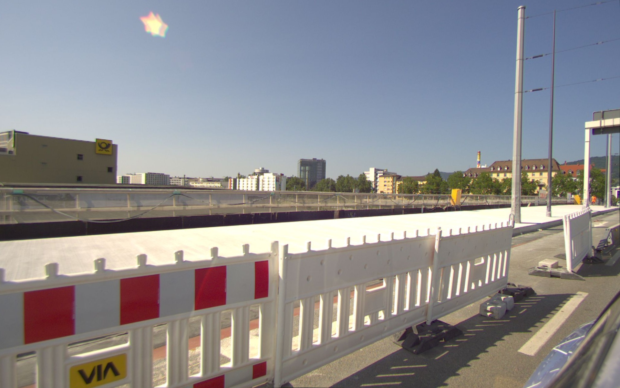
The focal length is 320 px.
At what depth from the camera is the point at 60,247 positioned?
6.50 meters

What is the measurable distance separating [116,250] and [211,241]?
77.1 inches

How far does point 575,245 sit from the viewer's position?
19.6ft

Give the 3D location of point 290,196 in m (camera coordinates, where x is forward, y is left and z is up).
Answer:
(12.83, 0.63, -0.24)

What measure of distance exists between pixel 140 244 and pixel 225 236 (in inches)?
77.0

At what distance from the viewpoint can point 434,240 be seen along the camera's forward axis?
876cm

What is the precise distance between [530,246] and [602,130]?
93.2ft

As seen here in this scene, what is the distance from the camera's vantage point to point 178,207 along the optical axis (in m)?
9.98

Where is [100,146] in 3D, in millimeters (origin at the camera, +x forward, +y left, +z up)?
(78465, 50138, 10384)

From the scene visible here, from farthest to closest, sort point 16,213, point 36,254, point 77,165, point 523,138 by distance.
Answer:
1. point 77,165
2. point 523,138
3. point 16,213
4. point 36,254

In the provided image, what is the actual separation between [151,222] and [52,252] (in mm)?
3453

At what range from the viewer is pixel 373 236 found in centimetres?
909

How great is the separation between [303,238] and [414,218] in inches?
319

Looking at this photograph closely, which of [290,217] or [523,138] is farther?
[523,138]

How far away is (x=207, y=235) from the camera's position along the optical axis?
8.42 m

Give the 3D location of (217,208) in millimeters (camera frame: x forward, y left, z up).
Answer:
(10805, 2979, -583)

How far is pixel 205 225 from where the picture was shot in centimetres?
1050

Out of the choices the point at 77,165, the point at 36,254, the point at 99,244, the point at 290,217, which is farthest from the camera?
the point at 77,165

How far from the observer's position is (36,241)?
6.96 meters

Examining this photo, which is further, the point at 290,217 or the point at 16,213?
the point at 290,217

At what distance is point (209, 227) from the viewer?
9.81 m

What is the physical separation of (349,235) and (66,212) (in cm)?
740

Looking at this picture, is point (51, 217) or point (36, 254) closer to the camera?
point (36, 254)
